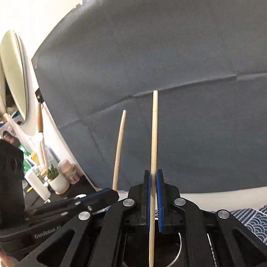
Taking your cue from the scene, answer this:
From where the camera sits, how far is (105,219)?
64 mm

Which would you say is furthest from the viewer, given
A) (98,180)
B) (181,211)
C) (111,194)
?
(98,180)

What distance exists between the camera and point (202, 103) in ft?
0.79

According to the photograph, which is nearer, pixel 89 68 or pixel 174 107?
pixel 174 107

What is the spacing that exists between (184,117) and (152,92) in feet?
0.27

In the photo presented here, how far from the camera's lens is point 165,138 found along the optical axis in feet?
1.03

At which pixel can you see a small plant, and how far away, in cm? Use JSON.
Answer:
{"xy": [54, 177], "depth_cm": 51.7}

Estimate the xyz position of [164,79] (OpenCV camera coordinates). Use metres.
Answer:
(0.056, -0.102, 0.252)

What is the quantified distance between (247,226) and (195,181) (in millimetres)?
197

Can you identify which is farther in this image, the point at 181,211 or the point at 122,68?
the point at 122,68

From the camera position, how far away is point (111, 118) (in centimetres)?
35.7

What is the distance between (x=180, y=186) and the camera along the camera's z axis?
376mm

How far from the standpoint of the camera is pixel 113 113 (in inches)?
13.57

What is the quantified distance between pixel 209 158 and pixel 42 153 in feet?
1.80

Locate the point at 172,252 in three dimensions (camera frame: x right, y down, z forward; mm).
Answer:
(47, 163, 138)

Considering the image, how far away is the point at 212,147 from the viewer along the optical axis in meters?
0.27

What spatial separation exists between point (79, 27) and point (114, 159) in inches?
15.50

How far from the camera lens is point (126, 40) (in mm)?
245
